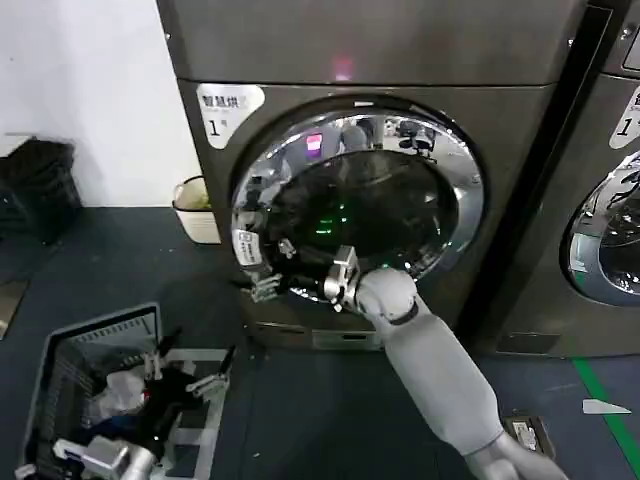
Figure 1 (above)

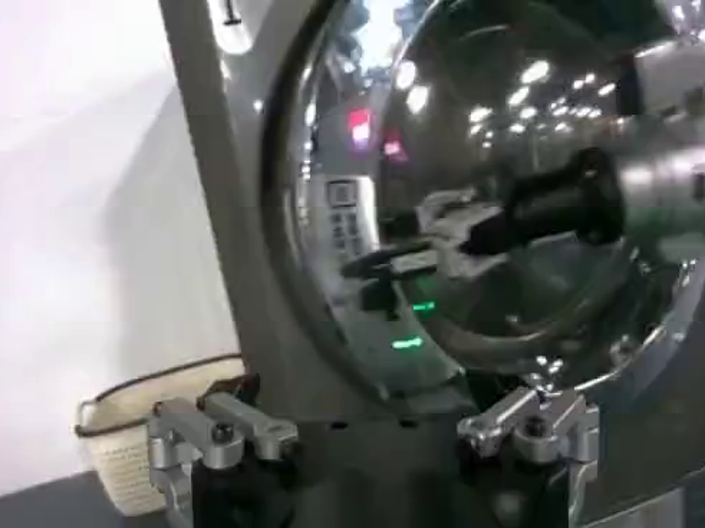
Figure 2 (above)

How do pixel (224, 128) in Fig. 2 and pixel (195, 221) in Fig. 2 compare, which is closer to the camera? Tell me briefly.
Should be pixel (224, 128) in Fig. 2.
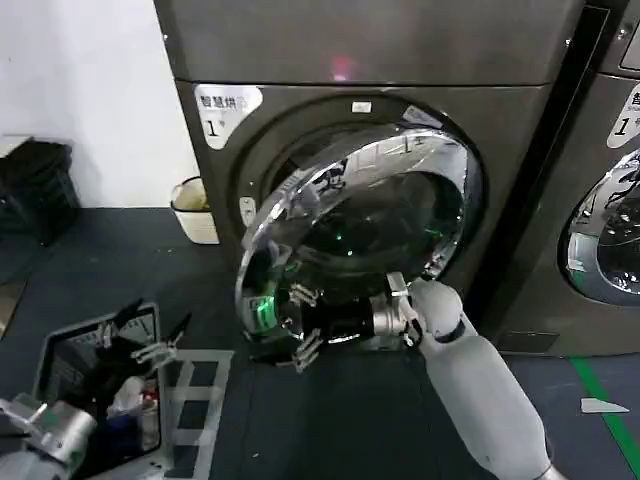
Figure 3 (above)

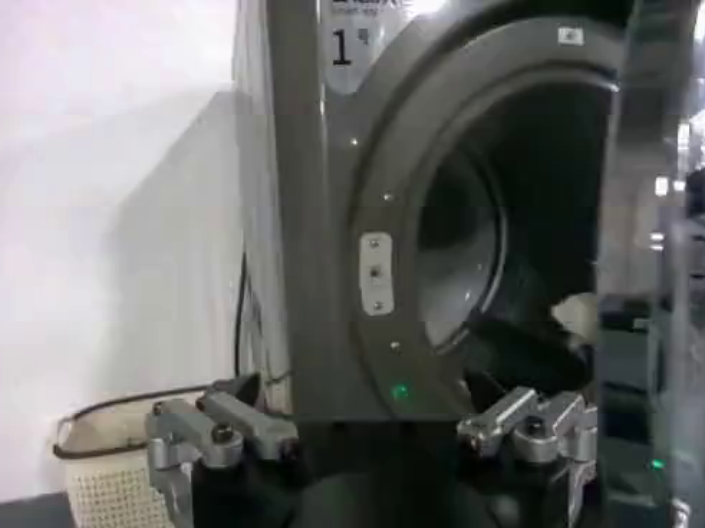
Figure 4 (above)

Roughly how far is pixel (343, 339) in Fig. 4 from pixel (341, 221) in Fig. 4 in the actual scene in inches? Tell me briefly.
Approximately 4.9 inches.
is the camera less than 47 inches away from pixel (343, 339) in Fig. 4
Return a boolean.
True
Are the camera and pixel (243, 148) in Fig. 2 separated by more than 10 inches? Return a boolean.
True
